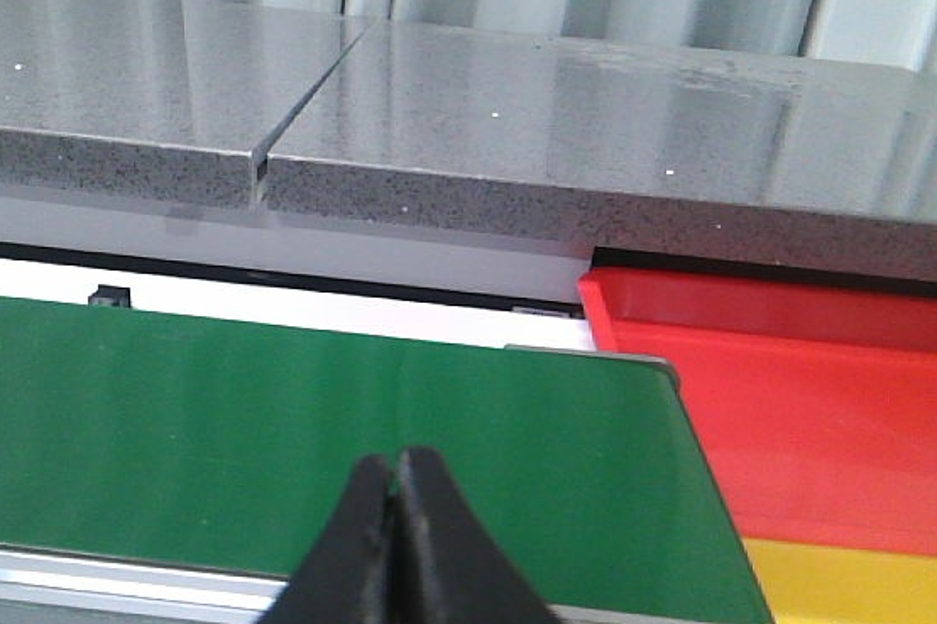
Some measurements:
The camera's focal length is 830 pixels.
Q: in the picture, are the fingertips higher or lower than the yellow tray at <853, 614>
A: higher
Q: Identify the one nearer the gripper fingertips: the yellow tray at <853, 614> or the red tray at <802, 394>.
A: the yellow tray
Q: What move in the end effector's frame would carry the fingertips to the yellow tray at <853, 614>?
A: 7.0 inches right, then 6.3 inches down, then 6.3 inches forward
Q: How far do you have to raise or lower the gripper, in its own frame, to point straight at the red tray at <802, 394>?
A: 6.0 inches down
